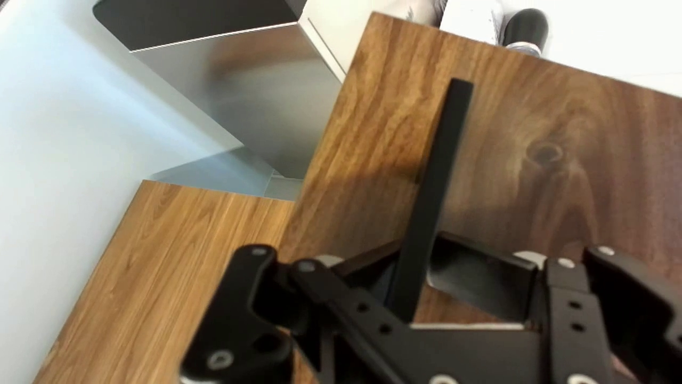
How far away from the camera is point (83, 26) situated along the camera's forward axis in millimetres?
695

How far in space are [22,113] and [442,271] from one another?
2.455 feet

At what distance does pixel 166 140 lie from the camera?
865mm

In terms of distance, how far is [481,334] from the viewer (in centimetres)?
9.2

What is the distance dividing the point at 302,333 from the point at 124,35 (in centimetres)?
69.4

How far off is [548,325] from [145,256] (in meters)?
0.734

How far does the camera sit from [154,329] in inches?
23.73

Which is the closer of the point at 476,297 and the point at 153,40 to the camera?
the point at 476,297

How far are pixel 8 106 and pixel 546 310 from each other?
78.3cm

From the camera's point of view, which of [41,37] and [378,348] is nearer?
[378,348]

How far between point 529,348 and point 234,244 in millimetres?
572

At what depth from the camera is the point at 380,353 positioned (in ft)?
0.251

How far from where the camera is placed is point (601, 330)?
0.080 metres

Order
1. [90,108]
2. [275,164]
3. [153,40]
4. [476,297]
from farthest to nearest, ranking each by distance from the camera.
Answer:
[275,164]
[90,108]
[153,40]
[476,297]

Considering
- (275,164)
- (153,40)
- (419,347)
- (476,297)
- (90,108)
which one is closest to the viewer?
(419,347)

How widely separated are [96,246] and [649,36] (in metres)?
1.152

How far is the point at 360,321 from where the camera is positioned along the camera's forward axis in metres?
0.086

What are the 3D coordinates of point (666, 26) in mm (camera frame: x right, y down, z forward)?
(620, -324, 756)

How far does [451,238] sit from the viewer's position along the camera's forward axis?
0.456 ft

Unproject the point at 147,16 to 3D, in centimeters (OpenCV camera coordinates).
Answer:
(-28.4, -25.5, 56.3)

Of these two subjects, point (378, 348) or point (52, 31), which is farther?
point (52, 31)

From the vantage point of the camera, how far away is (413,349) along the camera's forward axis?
76 millimetres

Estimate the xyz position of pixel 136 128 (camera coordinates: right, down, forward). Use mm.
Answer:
(-426, -133, 800)
